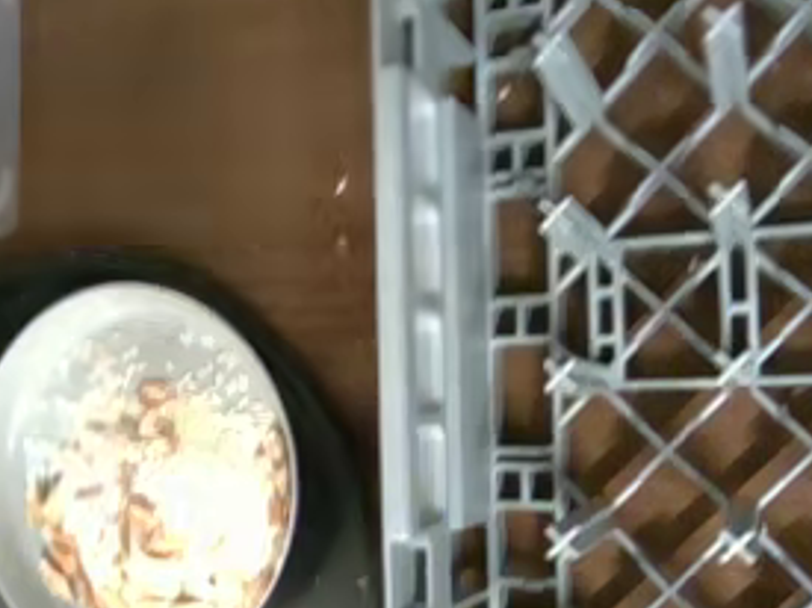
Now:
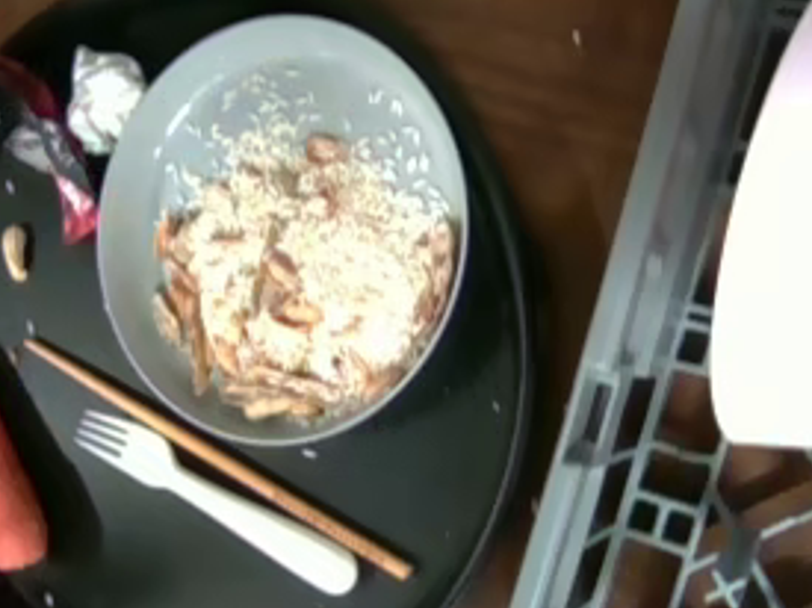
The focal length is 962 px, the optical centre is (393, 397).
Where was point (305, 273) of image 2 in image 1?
[163, 507]
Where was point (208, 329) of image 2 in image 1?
[92, 579]
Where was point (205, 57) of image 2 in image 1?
[36, 337]
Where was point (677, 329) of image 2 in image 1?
[490, 473]
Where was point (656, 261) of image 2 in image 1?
[431, 427]
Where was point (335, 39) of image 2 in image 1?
[144, 297]
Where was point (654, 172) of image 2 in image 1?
[396, 359]
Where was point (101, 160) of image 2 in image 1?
out of view
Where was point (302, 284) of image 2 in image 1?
[163, 518]
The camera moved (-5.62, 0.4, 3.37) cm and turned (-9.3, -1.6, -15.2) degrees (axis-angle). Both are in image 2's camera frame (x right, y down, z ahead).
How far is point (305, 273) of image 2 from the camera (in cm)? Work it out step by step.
Match in image 1: (163, 507)
Lens distortion: small
With the camera's turn undone = (163, 507) rotated by (9.3, 1.6, 15.2) degrees = (191, 292)
Disparity in x = 191 - 305 = -114 px
Pixels from centre = 191 - 393 = -202 px
Depth = (focal length × move right - pixels from centre × move ahead) / disparity = (962 × (-5.62) - (-202) × 3.37) / (-114) = (-5406.44 - (-680.74)) / (-114) = -4725.7 / (-114) = 41.5 cm
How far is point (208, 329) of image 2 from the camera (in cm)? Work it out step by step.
Match in image 1: (92, 579)
Lens distortion: small
With the camera's turn undone = (92, 579) rotated by (9.3, 1.6, 15.2) degrees = (108, 342)
Disparity in x = 108 - 208 = -100 px
Pixels from centre = 108 - 393 = -285 px
Depth = (focal length × move right - pixels from centre × move ahead) / disparity = (962 × (-5.62) - (-285) × 3.37) / (-100) = (-5406.44 - (-960.45)) / (-100) = -4445.99 / (-100) = 44.5 cm
